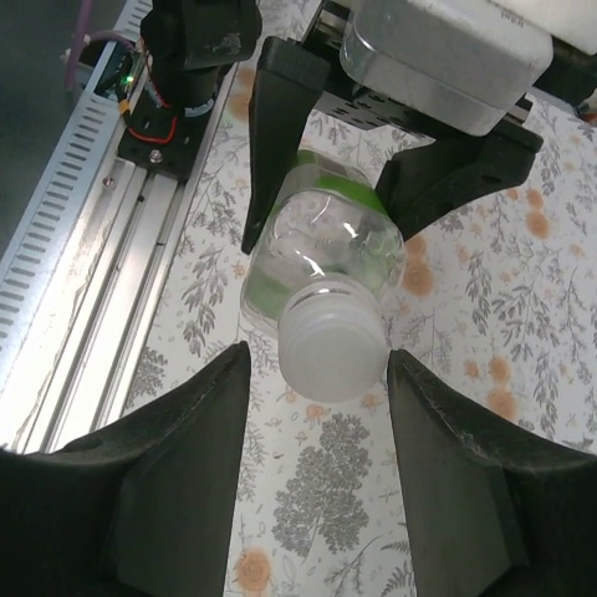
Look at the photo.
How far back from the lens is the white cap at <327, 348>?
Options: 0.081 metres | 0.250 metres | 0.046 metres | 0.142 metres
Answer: 0.142 metres
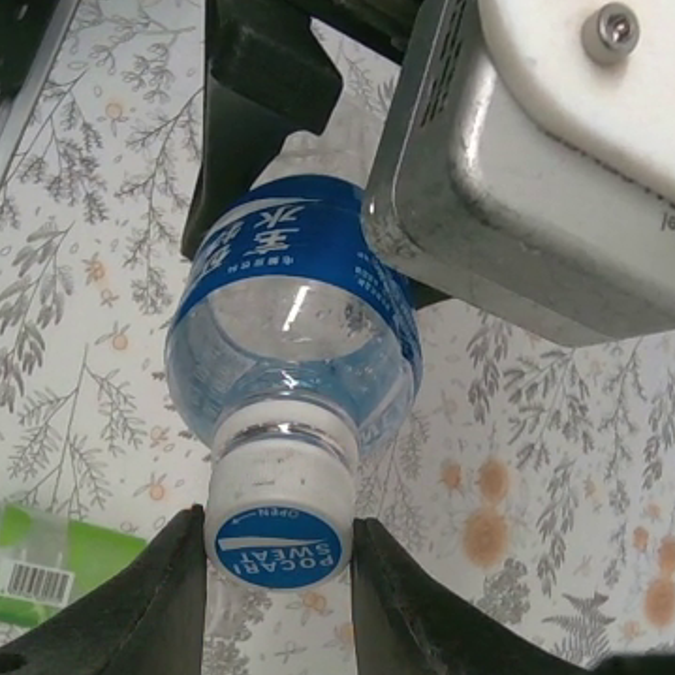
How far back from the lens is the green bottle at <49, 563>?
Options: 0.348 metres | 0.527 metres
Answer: 0.348 metres
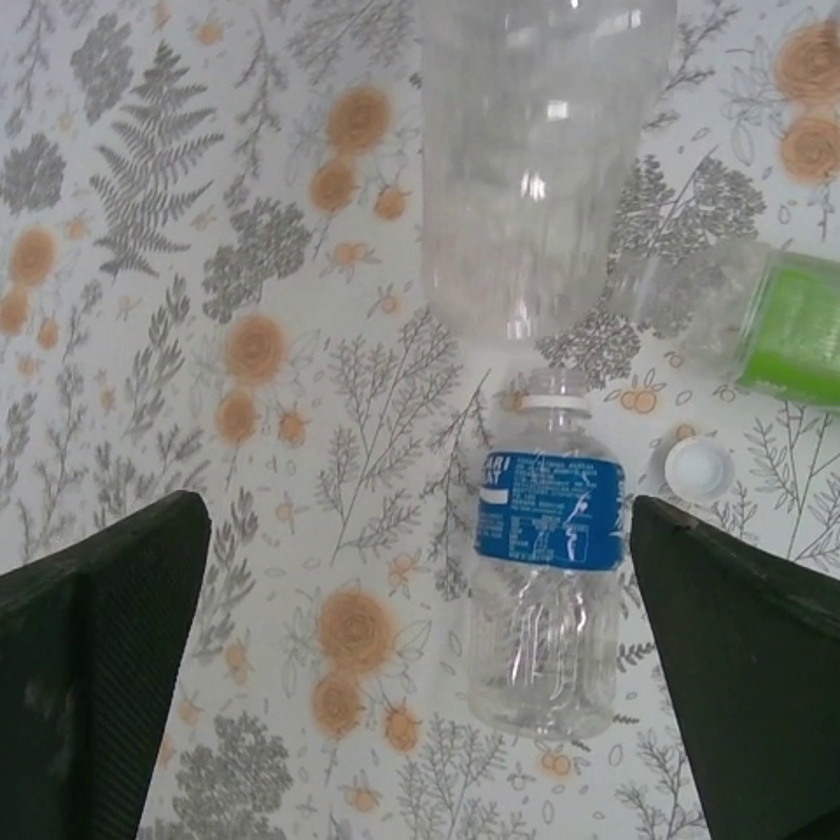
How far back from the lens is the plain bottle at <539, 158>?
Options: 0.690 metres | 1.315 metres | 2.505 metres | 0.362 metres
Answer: 0.362 metres
